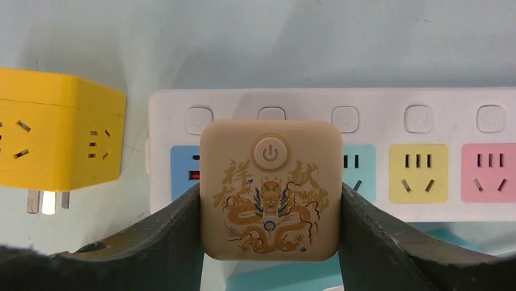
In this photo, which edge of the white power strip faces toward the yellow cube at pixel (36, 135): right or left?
left
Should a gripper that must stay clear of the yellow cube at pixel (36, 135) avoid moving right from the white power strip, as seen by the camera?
no
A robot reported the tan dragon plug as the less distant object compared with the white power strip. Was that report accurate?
yes
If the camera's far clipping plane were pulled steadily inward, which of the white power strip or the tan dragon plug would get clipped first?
the white power strip
